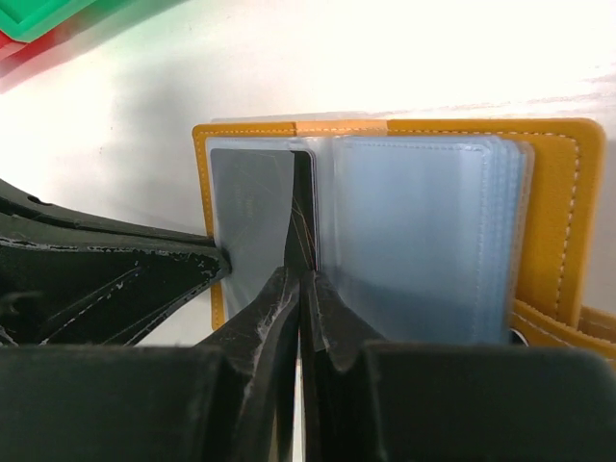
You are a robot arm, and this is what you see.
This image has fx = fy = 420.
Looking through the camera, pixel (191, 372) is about 3.6 centimetres away.
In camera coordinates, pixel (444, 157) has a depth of 10.9 centimetres.
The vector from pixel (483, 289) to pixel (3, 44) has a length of 26.9 centimetres.
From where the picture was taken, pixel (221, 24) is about 17.9 centimetres away.
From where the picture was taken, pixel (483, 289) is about 11.0 centimetres away.
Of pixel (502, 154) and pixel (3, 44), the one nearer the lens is pixel (502, 154).
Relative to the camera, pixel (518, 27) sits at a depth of 11.8 centimetres.
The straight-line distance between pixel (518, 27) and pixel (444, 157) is 4.8 centimetres.
